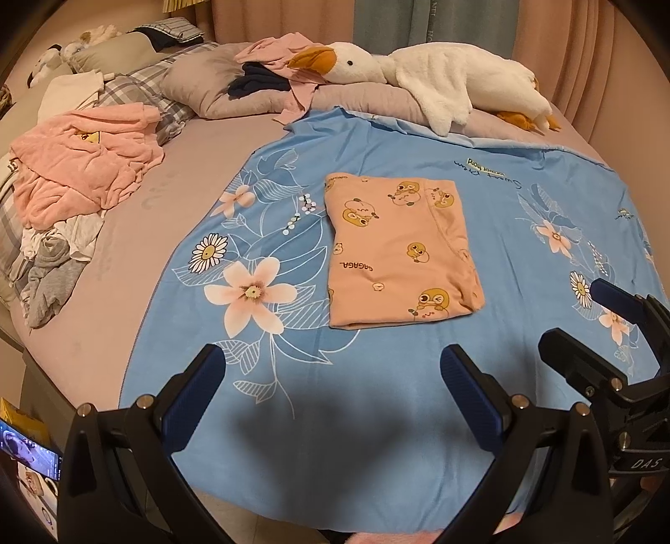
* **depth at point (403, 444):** 19.1 cm.
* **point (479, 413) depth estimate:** 6.9 cm.
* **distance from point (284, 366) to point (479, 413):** 20.0 cm.
